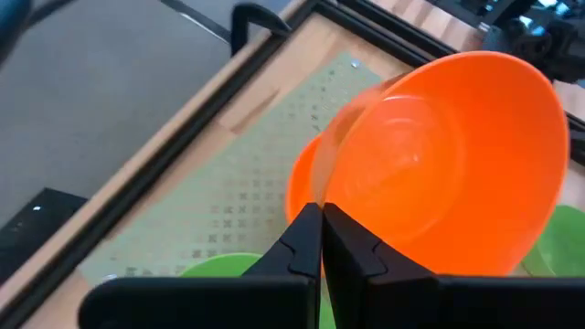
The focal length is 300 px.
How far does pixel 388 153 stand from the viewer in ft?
0.48

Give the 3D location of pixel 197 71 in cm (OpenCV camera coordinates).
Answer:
(-43.6, -43.3, 133.3)

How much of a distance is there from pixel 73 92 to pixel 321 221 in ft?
4.84

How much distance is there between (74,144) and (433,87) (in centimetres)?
134.1

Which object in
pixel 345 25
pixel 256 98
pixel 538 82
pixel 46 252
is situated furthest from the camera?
pixel 345 25

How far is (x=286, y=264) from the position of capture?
63mm

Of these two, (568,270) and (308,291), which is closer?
(308,291)

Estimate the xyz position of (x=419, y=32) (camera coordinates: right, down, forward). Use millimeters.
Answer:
(223, -242, 525)

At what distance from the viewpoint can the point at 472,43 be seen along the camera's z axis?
56.1 cm

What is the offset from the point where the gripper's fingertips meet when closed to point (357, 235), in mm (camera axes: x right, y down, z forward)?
(7, -1, -31)

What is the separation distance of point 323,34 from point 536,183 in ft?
1.46

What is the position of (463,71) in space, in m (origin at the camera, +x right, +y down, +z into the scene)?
(0.072, -0.041, 0.125)

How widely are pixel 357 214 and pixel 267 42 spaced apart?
0.40 meters

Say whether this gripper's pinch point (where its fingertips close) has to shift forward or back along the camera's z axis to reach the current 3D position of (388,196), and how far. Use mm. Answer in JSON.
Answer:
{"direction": "forward", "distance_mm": 44}

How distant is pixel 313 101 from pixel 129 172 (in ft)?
0.76

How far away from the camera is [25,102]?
1.15m

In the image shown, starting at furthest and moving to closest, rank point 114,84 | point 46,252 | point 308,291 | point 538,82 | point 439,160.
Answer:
point 114,84 > point 46,252 > point 439,160 > point 538,82 > point 308,291

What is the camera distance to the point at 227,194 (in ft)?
0.81

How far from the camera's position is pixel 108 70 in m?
1.26

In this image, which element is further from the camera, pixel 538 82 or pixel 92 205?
pixel 92 205

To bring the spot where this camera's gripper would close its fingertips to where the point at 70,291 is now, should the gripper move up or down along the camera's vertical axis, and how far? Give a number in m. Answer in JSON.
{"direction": "down", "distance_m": 0.111}

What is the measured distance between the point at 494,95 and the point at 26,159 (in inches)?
56.23

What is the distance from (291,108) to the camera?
0.29 metres

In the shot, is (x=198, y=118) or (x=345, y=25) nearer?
(x=198, y=118)

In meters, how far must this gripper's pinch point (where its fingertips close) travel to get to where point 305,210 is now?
0.01

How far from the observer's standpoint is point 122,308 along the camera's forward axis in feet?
0.12

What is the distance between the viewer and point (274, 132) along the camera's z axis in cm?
27.6
